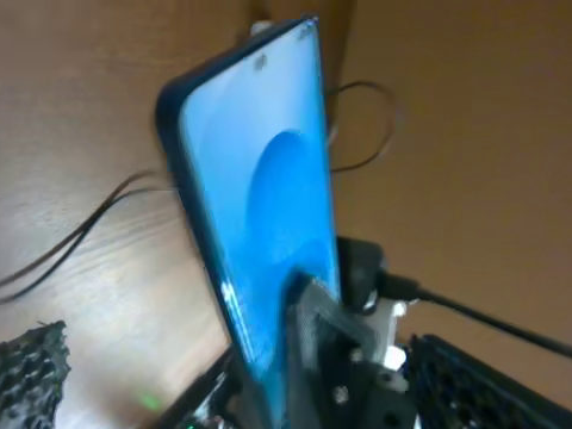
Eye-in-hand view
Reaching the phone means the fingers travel 0.0cm left, 5.3cm up and 3.3cm forward.
